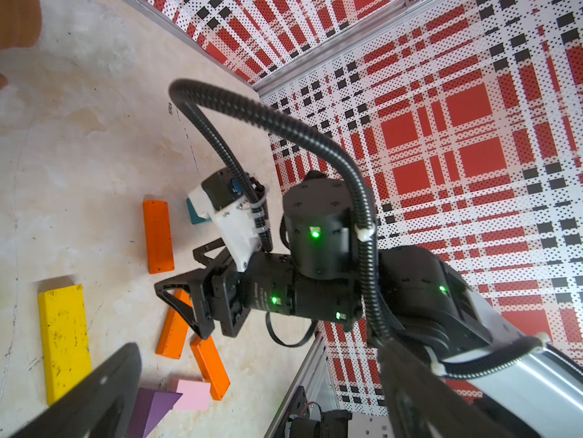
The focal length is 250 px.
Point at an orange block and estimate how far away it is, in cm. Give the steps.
Location: (157, 221)
Opposite edges: (154, 200), (162, 271)
Apparent size = √((162 − 154)² + (271 − 200)²) = 71 px
Real size ≈ 8.7 cm
Depth = focal length × real size / apparent size = 250 × 8.7 / 71 = 30.6 cm
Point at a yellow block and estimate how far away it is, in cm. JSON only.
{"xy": [62, 309], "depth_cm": 21.4}
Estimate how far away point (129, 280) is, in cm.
28.5
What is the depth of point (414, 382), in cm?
7.3
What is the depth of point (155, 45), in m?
0.40
